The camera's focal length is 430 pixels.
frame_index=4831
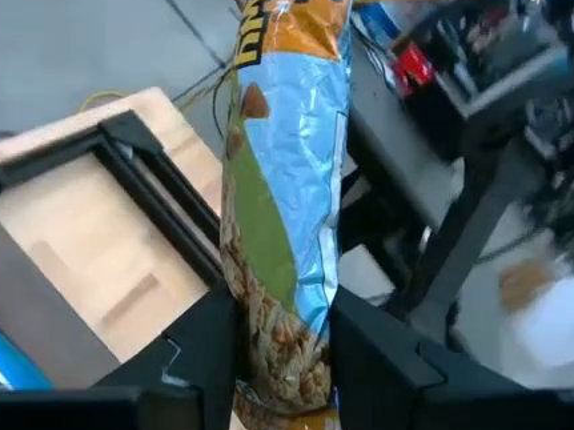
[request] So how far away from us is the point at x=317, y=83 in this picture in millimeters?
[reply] 90mm
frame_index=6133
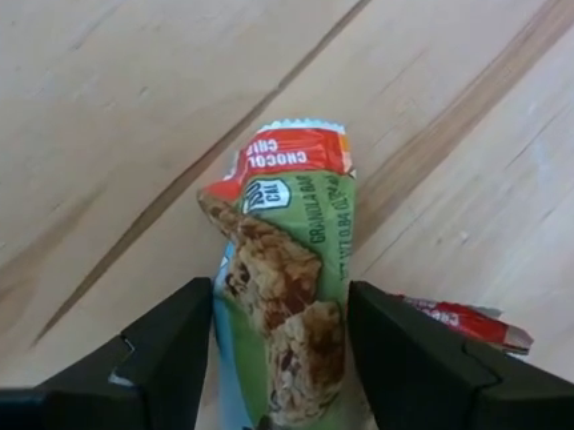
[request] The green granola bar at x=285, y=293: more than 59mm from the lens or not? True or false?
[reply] true
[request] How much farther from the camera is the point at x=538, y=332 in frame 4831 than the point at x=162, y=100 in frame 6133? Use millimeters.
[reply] 3700mm
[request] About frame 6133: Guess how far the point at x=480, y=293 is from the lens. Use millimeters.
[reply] 128mm
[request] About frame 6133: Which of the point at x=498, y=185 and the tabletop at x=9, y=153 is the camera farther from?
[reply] the point at x=498, y=185
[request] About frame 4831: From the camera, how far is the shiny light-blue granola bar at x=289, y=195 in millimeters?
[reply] 87mm
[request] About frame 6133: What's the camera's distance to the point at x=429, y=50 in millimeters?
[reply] 113mm
